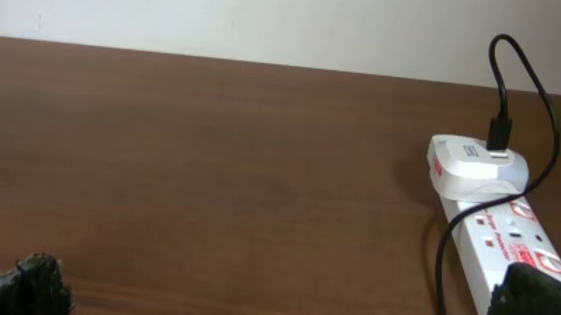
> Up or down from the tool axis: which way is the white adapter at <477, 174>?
Down.
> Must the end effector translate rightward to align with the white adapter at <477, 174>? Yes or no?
Yes.
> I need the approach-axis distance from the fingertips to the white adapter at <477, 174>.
Approx. 22.5 cm.
